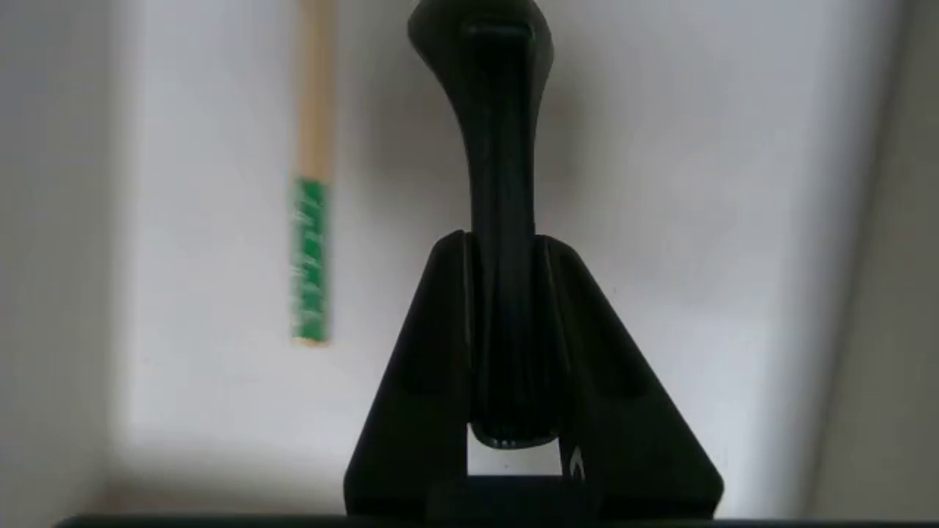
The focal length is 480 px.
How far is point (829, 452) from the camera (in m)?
0.192
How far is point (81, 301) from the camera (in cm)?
20.6
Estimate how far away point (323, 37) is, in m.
0.201
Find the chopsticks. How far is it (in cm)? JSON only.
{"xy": [311, 220], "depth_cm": 21.1}
